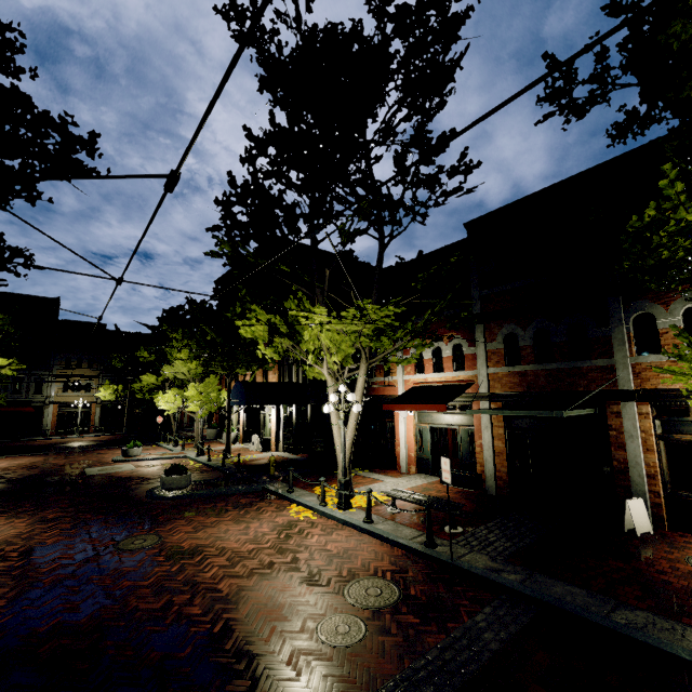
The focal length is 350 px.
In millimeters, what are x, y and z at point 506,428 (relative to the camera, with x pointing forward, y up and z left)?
(11773, -2815, -5464)

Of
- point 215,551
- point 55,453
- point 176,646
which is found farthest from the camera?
point 55,453

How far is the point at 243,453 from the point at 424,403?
13.5m

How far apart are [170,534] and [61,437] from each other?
32.9 meters

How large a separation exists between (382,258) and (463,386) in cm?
571

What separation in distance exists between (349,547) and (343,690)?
395 centimetres

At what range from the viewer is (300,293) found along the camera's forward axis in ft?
34.9

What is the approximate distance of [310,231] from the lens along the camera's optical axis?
3.43 metres

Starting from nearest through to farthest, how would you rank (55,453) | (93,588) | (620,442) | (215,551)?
(93,588) < (215,551) < (620,442) < (55,453)

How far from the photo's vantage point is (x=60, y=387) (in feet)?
121

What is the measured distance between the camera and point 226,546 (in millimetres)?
8172

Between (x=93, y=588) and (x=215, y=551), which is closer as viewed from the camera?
(x=93, y=588)

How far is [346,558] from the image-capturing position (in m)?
7.48

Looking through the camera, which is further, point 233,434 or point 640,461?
point 233,434

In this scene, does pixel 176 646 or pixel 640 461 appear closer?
pixel 176 646

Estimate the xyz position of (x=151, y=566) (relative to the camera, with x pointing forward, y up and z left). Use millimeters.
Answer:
(7273, -4625, 4080)

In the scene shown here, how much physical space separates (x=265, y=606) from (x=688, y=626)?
6.29m

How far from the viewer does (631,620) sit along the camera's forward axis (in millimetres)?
5070

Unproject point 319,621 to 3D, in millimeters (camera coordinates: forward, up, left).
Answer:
(5387, -4284, 412)

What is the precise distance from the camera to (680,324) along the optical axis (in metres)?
8.48

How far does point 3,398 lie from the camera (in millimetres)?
30969

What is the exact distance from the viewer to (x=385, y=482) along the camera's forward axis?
13.4 m

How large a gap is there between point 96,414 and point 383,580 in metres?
42.7
